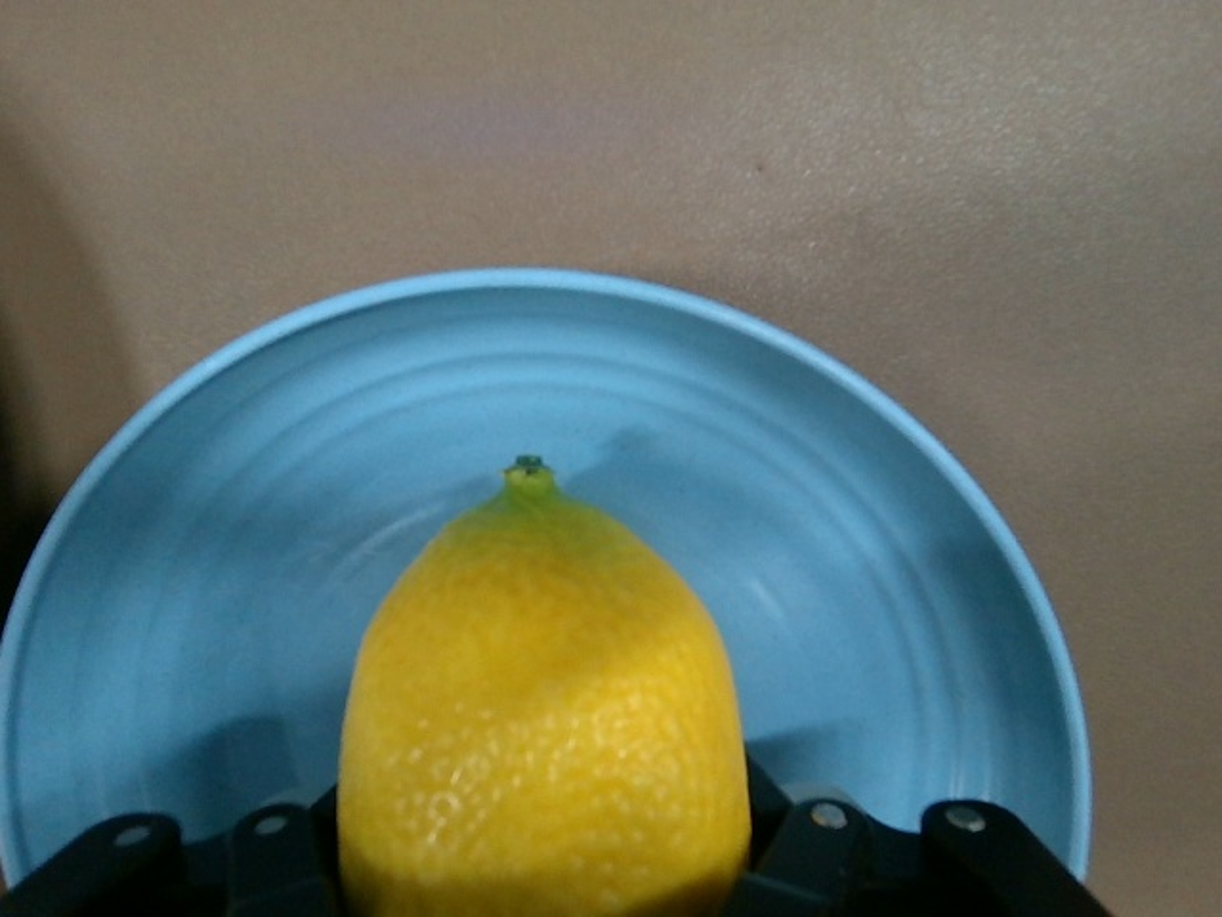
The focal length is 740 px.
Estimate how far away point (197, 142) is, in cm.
13.9
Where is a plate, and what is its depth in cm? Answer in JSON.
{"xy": [214, 564], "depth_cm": 13.8}
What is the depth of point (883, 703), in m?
0.139
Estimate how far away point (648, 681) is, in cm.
9.7
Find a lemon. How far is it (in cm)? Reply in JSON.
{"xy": [541, 759], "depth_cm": 8.9}
